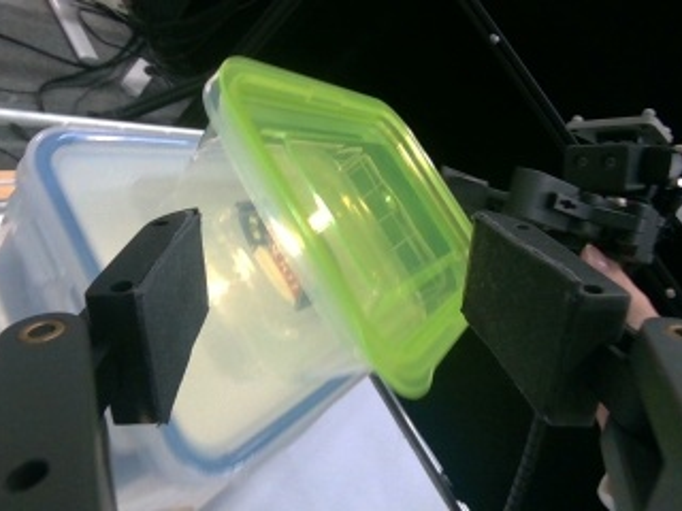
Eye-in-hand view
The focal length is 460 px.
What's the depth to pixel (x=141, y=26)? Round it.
Approximately 162 cm.

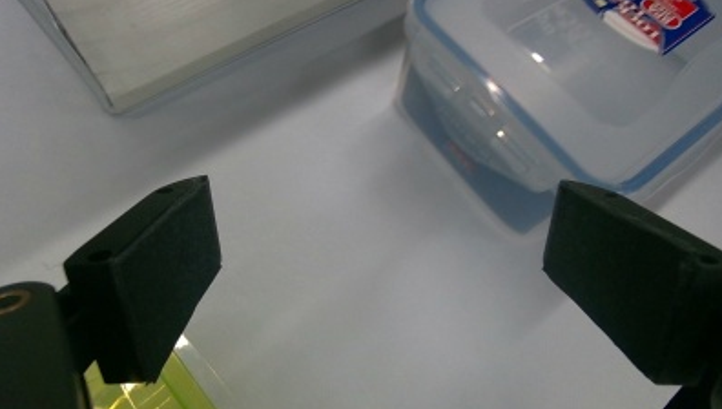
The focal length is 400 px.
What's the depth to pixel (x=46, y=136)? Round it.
Approximately 20 cm.

